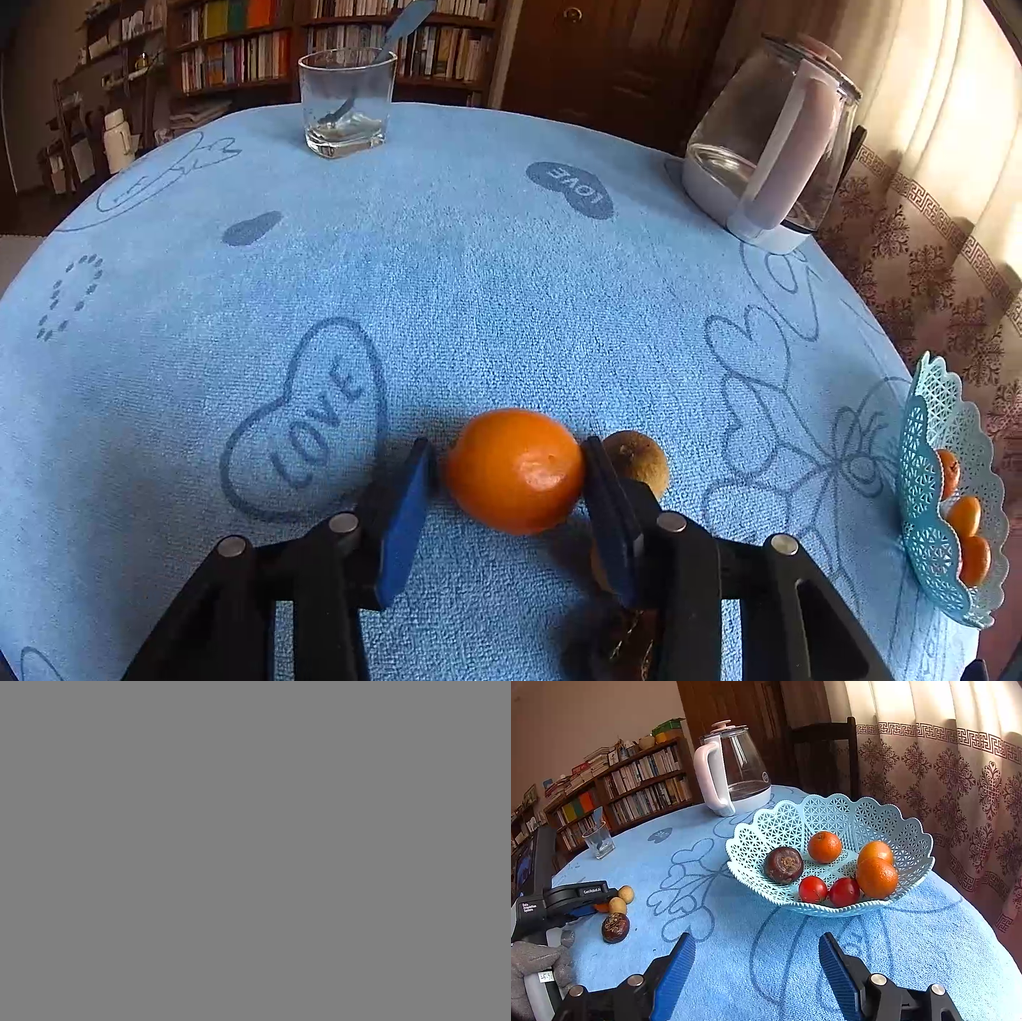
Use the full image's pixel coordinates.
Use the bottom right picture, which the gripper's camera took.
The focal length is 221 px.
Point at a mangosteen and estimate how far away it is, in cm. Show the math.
Position in the image: (782, 864)
Endpoints: (764, 862), (803, 869)
Size in the image = √((803 − 764)² + (869 − 862)²) = 40 px
Actual size ≈ 4.2 cm
Depth = focal length × actual size / size in the image = 221 × 4.2 / 40 = 23.2 cm
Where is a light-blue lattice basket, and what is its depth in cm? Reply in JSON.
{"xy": [828, 817], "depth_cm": 28.9}
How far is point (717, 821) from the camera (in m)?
0.44
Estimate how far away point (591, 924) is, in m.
0.25
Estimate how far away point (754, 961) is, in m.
0.17
